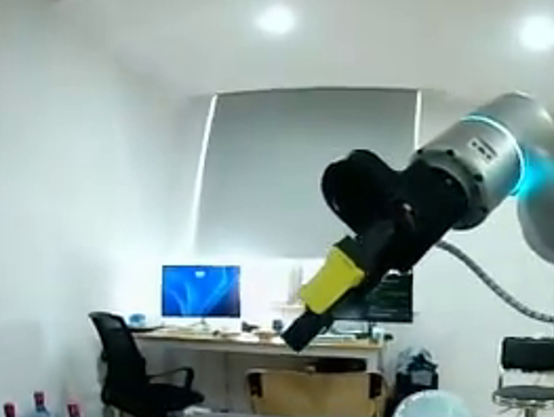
Input: Estimate, in the real 3D scene, the distance from the surface at column 262, row 104 to the surface at column 140, row 118. (in feet) Tell me briefly.
Output: Best guess: 3.0 feet.
Input: If you measured straight from the surface at column 196, row 199 to the surface at column 371, row 140 with a ruler, what would you get? (in feet) Tell me briefly.
Output: Somewhere around 4.4 feet.
Input: For this image, determine the depth of the surface at column 420, row 312. (in feet) Tell me briefly.
Output: About 8.6 feet.
Input: How much distance separates the camera from the surface at column 203, row 78? (in feet) Tell me briefly.
Output: It's about 10.6 feet away.
Input: How far do you reckon the surface at column 394, row 22 is from the surface at column 203, row 78? (in feet) Tell me briefly.
Output: Looks like 4.9 feet.
